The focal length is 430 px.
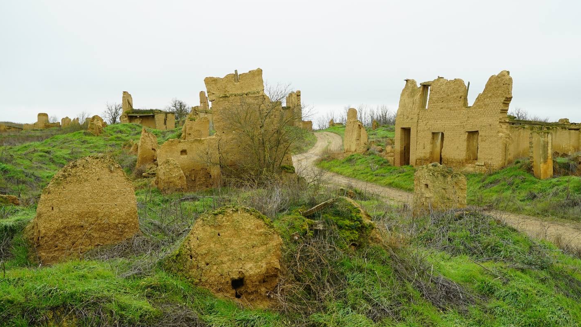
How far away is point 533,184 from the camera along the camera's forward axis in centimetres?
1428

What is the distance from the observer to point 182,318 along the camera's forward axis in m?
4.36

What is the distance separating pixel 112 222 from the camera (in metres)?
6.38

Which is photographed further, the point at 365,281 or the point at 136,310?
the point at 365,281

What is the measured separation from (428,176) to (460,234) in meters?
2.30

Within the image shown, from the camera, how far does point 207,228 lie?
5.13 m

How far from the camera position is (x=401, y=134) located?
20.7 metres

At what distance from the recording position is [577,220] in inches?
444

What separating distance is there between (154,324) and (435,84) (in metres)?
16.8

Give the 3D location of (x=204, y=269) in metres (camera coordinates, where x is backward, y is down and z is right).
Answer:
(-4.99, 1.24, -1.00)

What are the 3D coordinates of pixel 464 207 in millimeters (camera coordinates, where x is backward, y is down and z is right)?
(-9789, 1024, 4030)

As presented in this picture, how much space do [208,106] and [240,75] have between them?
26319 millimetres

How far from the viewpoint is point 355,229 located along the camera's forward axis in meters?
6.16

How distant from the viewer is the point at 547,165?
1478cm

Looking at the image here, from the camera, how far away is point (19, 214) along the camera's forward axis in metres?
7.46

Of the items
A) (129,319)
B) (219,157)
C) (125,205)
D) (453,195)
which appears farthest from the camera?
(219,157)

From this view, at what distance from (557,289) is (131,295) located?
5922 mm

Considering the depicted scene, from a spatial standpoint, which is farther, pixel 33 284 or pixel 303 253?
pixel 303 253

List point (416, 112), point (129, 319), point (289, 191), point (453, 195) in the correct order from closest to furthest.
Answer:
point (129, 319), point (289, 191), point (453, 195), point (416, 112)

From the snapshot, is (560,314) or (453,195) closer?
(560,314)

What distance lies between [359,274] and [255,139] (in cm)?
842

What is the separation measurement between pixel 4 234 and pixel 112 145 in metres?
18.7

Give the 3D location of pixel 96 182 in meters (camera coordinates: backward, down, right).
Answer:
(-6.27, 0.27, -2.80)
